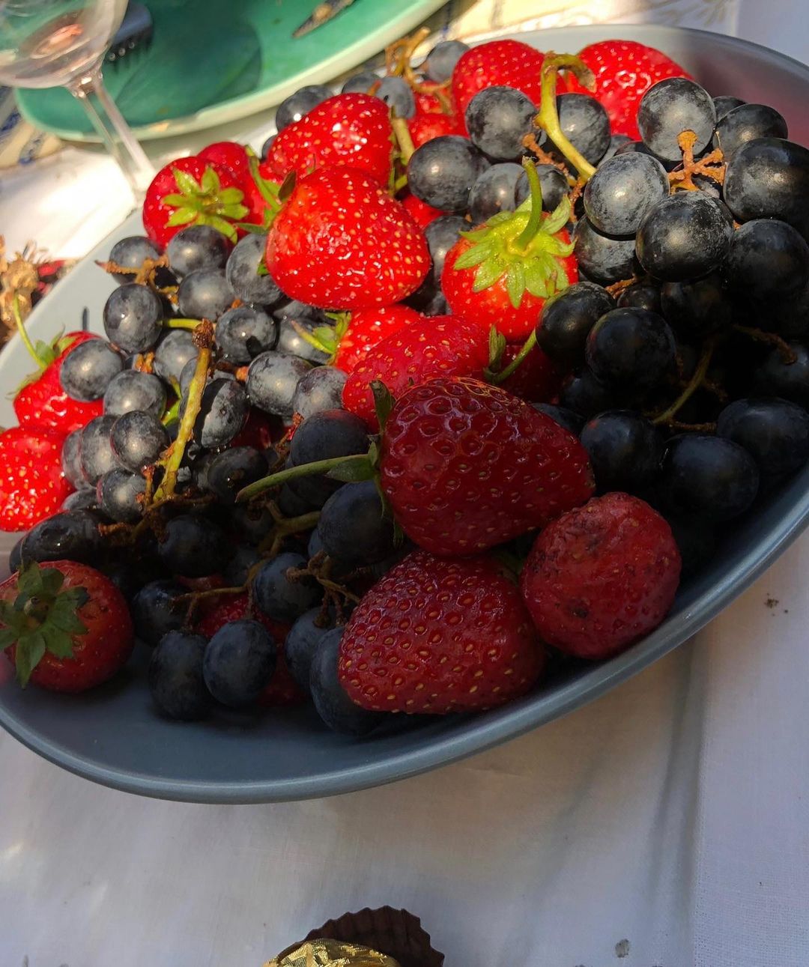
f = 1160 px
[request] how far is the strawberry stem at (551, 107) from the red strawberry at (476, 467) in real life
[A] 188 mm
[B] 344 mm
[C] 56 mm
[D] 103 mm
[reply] D
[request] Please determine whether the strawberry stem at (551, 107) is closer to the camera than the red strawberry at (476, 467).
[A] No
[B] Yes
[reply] A
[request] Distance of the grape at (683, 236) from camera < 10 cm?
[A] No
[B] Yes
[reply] A
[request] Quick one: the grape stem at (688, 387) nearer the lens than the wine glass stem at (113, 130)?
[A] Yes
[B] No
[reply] A
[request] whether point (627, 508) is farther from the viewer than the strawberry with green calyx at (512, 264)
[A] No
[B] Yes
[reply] A
